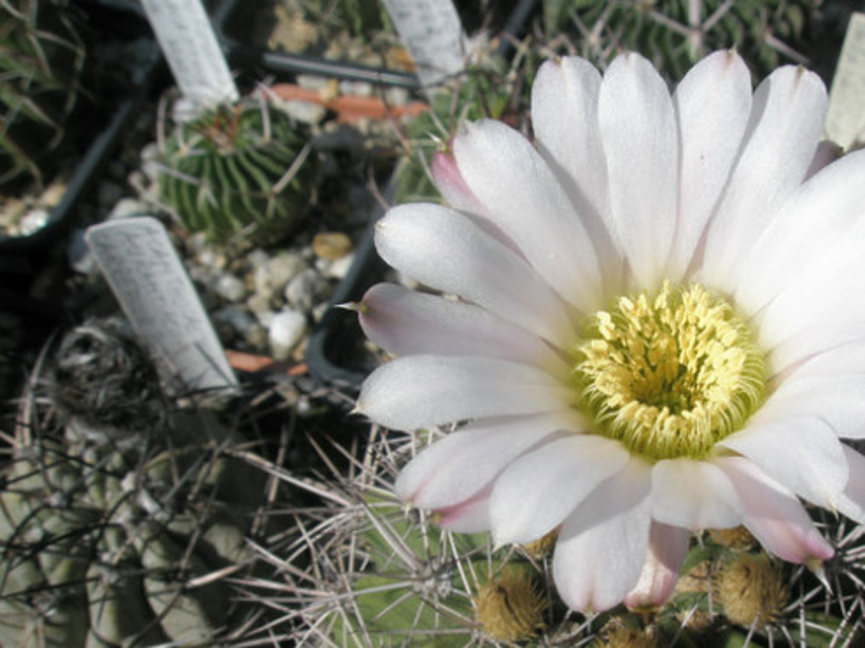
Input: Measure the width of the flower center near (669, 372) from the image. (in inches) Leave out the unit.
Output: 0.8
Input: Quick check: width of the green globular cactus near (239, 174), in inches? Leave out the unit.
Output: 1.1
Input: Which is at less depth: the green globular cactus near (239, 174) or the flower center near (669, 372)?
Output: flower center
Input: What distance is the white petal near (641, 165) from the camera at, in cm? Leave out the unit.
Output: 15.1
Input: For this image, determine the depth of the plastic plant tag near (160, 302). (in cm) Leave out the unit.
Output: 21.7
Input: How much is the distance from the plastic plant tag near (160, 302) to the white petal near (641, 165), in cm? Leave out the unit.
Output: 9.4
